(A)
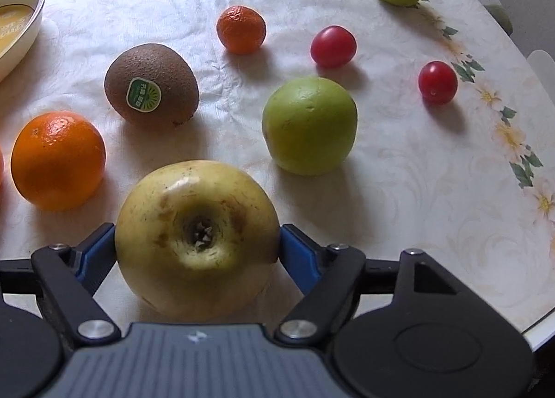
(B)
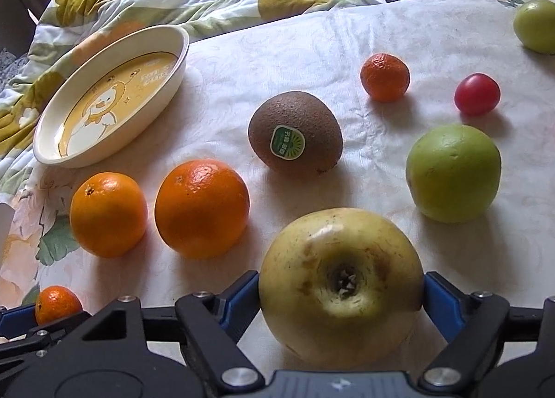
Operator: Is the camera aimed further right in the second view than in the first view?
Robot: no
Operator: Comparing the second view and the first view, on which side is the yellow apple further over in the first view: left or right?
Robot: left
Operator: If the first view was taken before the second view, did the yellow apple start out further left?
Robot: yes
